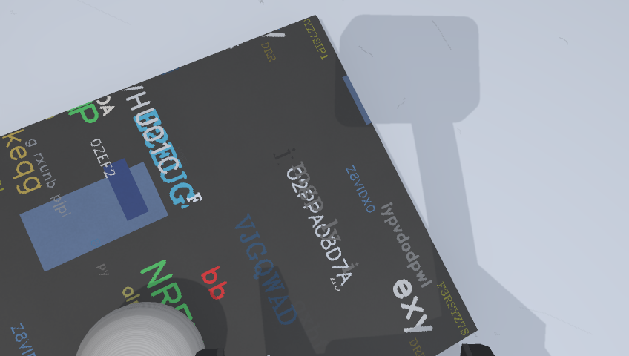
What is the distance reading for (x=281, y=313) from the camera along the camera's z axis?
0.659 feet

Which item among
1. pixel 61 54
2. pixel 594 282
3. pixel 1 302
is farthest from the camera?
pixel 594 282

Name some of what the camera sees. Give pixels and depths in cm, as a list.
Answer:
- book [223,214]: 20.4 cm

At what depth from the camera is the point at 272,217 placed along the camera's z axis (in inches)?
8.15

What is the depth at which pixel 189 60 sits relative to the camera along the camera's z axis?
9.03 inches

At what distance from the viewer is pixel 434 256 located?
0.216 metres

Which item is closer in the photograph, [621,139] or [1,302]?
[1,302]

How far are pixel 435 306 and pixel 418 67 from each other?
4.58 inches

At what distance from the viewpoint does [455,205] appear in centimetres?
23.9

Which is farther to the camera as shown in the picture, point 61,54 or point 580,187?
point 580,187

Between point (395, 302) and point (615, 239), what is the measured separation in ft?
0.414

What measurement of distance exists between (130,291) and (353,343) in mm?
91

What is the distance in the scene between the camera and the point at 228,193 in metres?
0.206

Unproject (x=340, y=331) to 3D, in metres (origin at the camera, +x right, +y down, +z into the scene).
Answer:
(0.010, 0.063, 0.203)

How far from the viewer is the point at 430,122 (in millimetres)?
244

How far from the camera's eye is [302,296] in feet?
0.667

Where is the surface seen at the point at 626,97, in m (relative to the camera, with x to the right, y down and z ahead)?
(0.167, -0.043, 0.266)

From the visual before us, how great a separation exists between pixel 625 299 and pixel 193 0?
0.838 ft
